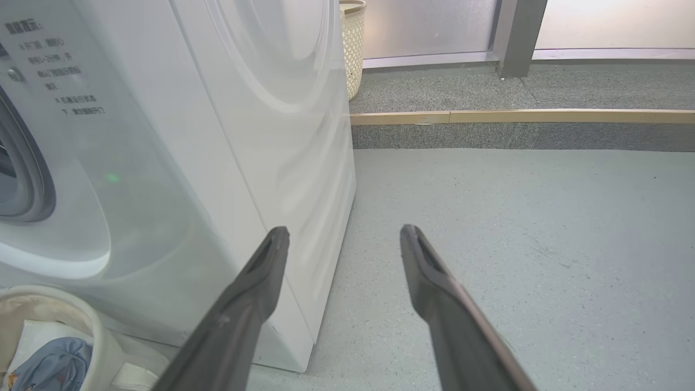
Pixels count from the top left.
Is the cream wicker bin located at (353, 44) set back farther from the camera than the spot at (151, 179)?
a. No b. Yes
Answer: b
